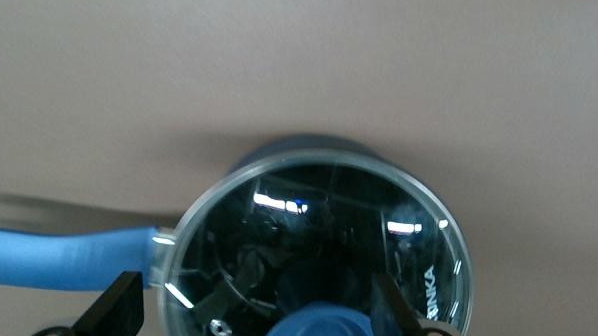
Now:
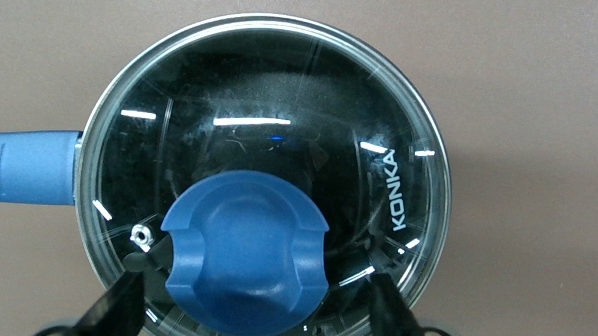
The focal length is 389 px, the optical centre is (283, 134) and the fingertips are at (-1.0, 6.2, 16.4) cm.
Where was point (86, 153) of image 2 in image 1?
[174, 258]
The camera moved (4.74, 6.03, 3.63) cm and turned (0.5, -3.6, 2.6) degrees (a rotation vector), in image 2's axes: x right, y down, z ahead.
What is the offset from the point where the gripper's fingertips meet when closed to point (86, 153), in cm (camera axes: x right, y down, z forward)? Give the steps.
Same point in image 1: (174, 258)
Lens distortion: small
Corrected for the turn = (174, 258) rotated by (-0.5, 3.6, -2.6) degrees = (205, 264)
Shift in x = 205 - 86 = 119 px
Pixels from centre = 205 - 283 = -78 px
Depth = (focal length * move right - pixels from centre * move ahead) / shift = (389 * 4.74 - (-78) * 3.63) / 119 = (1843.86 - (-283.14)) / 119 = 2127 / 119 = 17.9 cm
Right of the camera = (x - centre x) * depth / focal length = (86 - 283) * 17.9 / 389 = -9.1 cm
Down from the camera = (y - centre y) * depth / focal length = (153 - 134) * 17.9 / 389 = 0.9 cm
Offset = (right, down, depth) - fingertips = (-9.1, 0.9, 17.9) - (-1.0, 6.2, 16.4) = (-8.1, -5.3, 1.5) cm
If I closed now, would that point be between the fingertips? no
